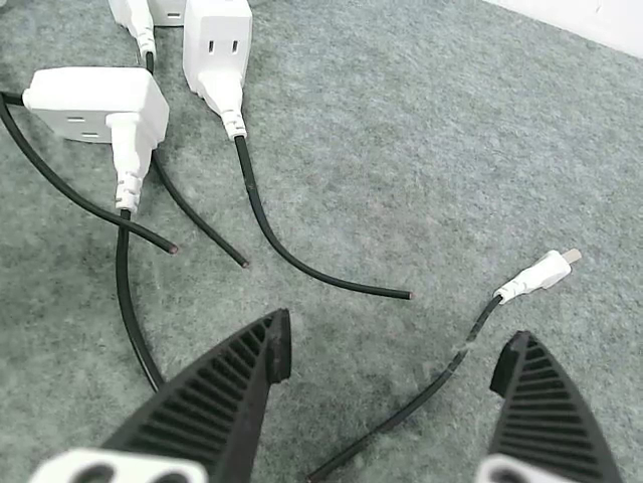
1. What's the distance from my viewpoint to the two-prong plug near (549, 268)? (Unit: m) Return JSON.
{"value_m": 0.229}
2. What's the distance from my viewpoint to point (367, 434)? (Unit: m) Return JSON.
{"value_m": 0.175}
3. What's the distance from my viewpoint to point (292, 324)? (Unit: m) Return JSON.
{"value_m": 0.188}
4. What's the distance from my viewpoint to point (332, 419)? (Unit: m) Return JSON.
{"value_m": 0.174}
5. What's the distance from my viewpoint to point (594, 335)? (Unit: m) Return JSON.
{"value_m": 0.226}
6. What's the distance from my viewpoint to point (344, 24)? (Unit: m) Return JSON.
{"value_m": 0.299}
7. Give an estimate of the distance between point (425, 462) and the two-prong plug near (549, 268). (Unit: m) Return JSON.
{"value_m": 0.116}
